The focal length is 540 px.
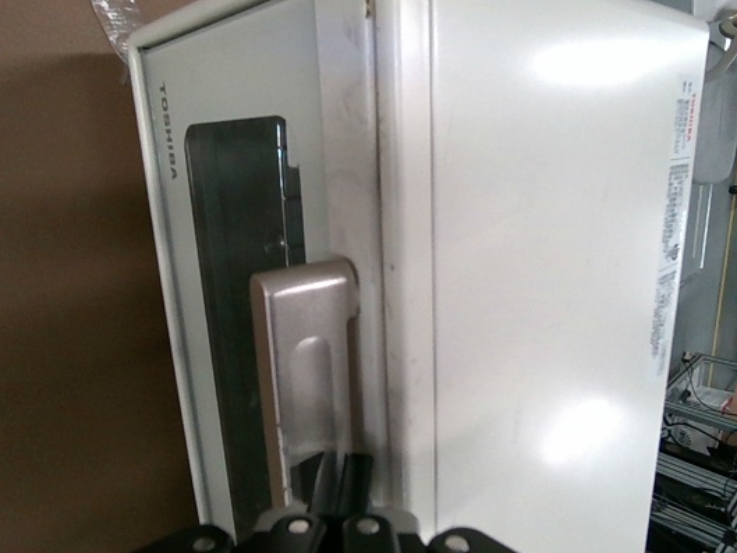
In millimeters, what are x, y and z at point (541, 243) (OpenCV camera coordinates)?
(56, -11, 173)

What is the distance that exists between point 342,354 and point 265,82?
88mm

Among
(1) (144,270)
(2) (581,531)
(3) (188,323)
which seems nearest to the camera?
(2) (581,531)

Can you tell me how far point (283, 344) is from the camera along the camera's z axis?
13.6cm

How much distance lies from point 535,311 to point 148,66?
199mm

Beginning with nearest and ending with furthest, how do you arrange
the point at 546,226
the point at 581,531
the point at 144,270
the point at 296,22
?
the point at 296,22
the point at 546,226
the point at 581,531
the point at 144,270

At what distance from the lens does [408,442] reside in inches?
5.87

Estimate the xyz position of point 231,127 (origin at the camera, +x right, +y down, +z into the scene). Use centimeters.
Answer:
(-4.9, -5.3, 19.5)

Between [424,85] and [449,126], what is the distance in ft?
0.041

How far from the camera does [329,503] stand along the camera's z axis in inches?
4.68

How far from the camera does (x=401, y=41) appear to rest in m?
0.125

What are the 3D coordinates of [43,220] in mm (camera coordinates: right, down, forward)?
(-157, -27, 265)

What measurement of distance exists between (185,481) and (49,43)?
251mm

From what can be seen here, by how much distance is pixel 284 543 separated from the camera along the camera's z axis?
10.0 cm

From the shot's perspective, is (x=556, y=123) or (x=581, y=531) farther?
(x=581, y=531)

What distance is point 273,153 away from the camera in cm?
17.4

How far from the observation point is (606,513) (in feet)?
0.827

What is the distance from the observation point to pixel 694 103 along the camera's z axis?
23.7cm

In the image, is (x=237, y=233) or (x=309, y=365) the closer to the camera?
(x=309, y=365)

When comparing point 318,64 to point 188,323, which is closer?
point 318,64

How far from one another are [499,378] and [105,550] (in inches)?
10.45

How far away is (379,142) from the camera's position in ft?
0.437

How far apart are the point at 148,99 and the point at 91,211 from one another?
0.067 meters
